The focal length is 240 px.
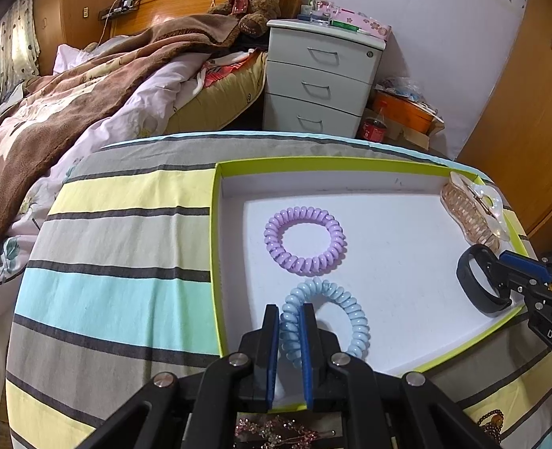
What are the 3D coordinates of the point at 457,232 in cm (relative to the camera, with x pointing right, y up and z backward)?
(17.5, -0.3, -18.9)

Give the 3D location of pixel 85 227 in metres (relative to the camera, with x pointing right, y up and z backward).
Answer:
(-0.162, 0.003, -0.161)

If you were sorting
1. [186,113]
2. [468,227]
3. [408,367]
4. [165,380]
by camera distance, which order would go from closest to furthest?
[165,380] → [408,367] → [468,227] → [186,113]

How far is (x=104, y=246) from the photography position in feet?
0.498

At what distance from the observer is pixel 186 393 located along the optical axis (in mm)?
59

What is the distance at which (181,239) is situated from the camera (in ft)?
0.527

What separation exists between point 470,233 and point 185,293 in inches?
9.70

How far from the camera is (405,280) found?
0.153 meters

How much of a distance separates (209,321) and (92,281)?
3.73 inches

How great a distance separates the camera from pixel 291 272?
0.492ft

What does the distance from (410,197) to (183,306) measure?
212 millimetres

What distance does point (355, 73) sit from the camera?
0.695 metres

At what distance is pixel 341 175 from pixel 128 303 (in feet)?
0.594

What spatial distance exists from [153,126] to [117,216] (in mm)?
365

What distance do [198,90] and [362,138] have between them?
0.694 meters

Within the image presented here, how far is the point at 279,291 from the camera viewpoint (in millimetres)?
142

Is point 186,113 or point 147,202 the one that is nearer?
point 147,202

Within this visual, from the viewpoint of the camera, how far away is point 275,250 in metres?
0.154

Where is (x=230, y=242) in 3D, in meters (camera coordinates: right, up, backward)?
(-0.030, -0.012, -0.159)

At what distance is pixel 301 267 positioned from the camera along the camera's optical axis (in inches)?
5.80

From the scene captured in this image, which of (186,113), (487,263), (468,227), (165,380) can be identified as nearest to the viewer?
(165,380)

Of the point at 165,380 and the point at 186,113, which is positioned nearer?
the point at 165,380

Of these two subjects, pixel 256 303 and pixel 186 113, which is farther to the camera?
pixel 186 113
